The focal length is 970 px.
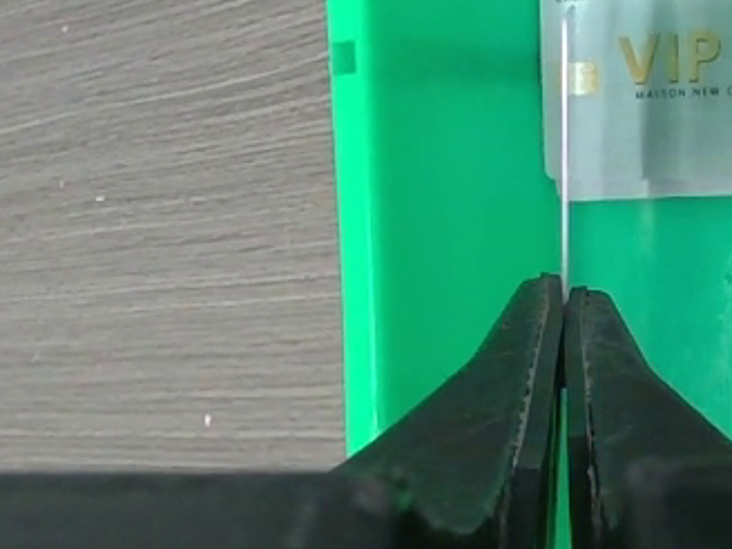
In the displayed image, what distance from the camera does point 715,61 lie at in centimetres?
22.0

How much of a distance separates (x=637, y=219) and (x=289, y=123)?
0.411 feet

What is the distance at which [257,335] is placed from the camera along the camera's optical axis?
34.2cm

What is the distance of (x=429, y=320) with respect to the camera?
21.8 cm

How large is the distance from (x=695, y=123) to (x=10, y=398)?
1.024 ft

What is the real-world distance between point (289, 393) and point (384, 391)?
0.13m

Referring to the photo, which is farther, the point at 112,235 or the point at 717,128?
the point at 112,235

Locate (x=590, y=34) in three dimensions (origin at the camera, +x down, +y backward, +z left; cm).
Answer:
(-6.2, -23.9, -5.7)

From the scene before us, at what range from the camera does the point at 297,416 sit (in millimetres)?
335

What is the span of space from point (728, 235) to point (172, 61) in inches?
8.13

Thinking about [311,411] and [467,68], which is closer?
[467,68]

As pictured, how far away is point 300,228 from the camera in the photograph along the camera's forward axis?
323 millimetres

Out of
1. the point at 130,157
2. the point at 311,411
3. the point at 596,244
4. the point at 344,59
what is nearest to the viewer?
the point at 344,59

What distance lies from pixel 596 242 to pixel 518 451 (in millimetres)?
180

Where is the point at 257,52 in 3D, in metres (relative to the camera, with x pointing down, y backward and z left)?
(-0.073, -0.326, 0.034)

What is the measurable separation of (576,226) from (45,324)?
0.777 feet

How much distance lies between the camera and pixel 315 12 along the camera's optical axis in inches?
12.14

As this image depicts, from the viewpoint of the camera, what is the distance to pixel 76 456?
0.41m

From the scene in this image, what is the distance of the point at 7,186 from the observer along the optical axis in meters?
0.42

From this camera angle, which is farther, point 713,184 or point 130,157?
point 130,157

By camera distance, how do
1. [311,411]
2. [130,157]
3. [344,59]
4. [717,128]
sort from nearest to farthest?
[344,59] < [717,128] < [311,411] < [130,157]

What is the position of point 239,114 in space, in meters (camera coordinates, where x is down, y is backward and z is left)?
(-0.053, -0.334, 0.040)

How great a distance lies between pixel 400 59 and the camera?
0.675 ft
